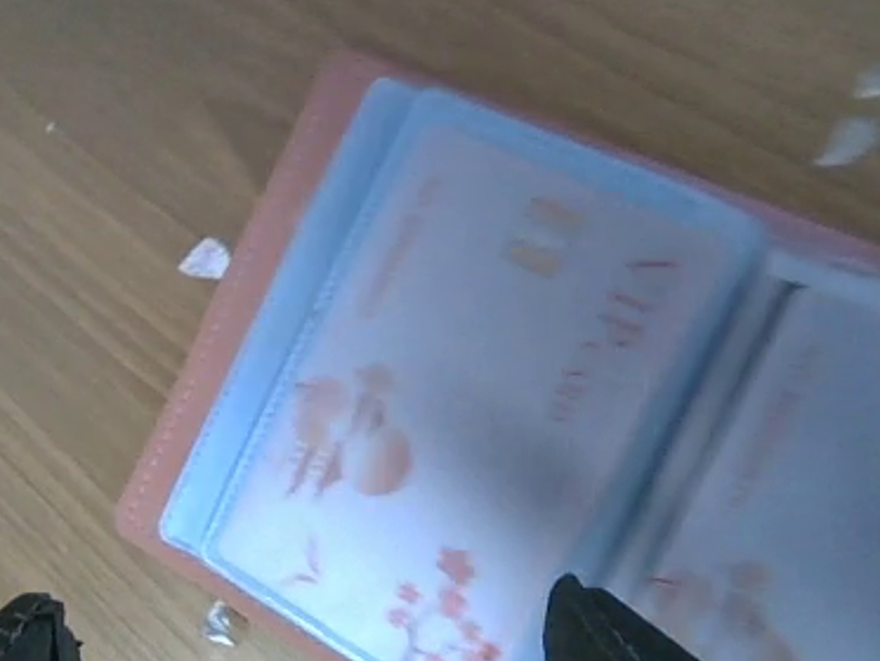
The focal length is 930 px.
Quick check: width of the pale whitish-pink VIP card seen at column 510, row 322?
6.1 cm.
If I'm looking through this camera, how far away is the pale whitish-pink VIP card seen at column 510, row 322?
15.3 cm.
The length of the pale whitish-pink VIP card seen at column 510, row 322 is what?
8.8 cm.
